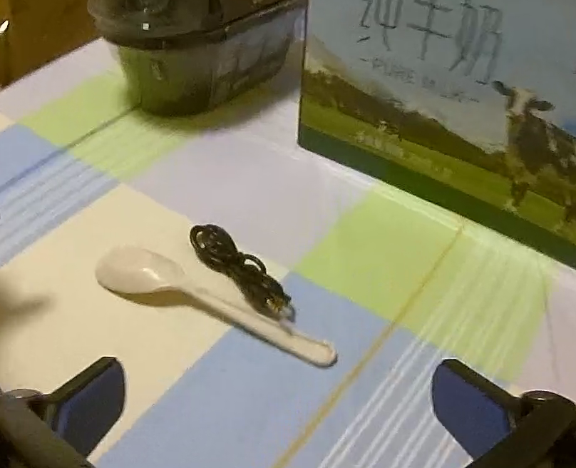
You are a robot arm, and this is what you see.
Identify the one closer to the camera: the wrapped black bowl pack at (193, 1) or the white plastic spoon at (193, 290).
white plastic spoon
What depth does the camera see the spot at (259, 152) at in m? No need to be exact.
0.41
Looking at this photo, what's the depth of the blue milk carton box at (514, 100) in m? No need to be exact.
0.29
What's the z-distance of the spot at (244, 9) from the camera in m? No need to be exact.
0.39
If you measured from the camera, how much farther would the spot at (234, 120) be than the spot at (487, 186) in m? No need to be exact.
0.10
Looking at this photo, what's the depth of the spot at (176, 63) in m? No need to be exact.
0.38
